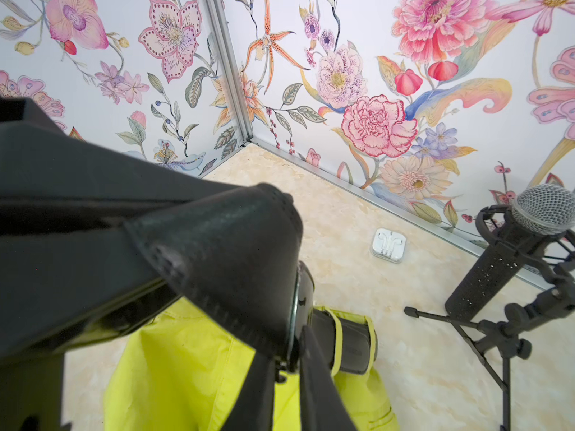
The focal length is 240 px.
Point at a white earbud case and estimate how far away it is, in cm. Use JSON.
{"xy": [388, 245], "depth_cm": 47.5}
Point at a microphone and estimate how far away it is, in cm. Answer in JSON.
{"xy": [510, 261], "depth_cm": 28.8}
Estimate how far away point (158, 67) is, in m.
0.575
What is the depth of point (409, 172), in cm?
49.5
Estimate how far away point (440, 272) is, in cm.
44.3
